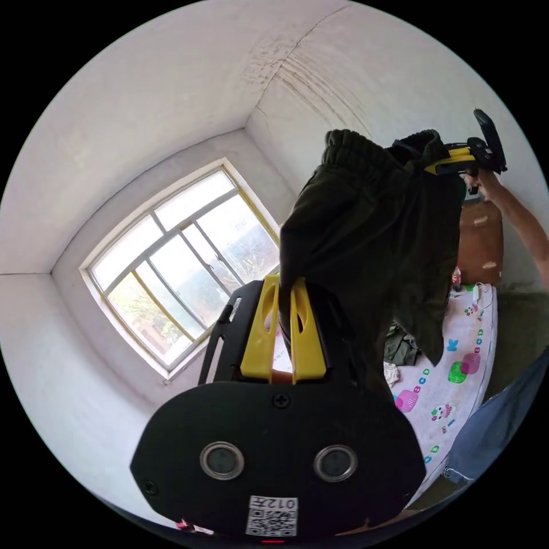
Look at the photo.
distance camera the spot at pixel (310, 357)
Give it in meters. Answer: 0.068 meters
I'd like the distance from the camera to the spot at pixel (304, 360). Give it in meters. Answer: 0.067 meters
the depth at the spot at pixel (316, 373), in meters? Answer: 0.062 meters
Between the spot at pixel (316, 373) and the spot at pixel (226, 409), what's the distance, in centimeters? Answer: 3.9 centimeters
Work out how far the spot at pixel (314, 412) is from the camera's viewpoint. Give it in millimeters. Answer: 43 millimeters
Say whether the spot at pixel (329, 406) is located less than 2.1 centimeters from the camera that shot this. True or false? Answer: false
